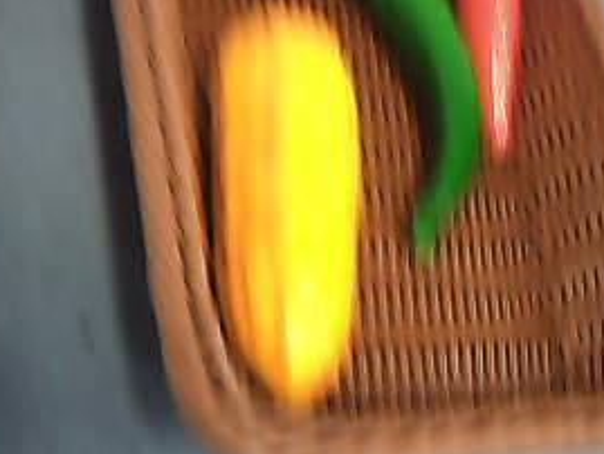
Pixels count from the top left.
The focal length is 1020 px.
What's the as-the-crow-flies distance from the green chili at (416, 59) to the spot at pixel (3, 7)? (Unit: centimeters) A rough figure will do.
15 cm.
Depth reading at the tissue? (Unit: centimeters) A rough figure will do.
No tissue visible.
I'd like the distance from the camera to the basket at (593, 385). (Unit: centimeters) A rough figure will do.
35 cm.
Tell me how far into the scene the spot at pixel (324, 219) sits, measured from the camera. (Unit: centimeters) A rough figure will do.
31 cm.
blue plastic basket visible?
No.
